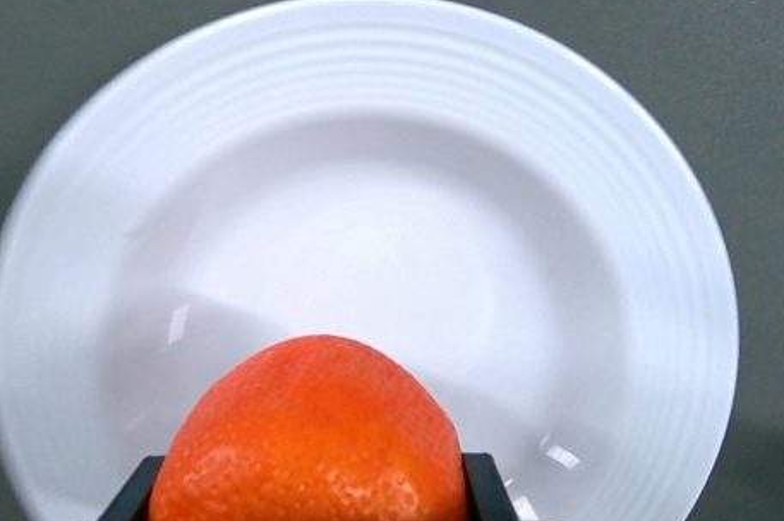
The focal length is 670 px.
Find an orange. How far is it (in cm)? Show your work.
Location: (306, 460)
Endpoints: (150, 500), (465, 500)
Size in the image = 465 - 150 = 315 px
Physical size ≈ 6.1 cm
Distance = focal length × physical size / size in the image = 670 × 6.1 / 315 = 13.0 cm
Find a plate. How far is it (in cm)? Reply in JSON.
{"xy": [374, 185], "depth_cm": 20.8}
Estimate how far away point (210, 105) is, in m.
0.192
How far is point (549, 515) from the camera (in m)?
0.222
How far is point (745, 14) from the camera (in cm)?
20.4
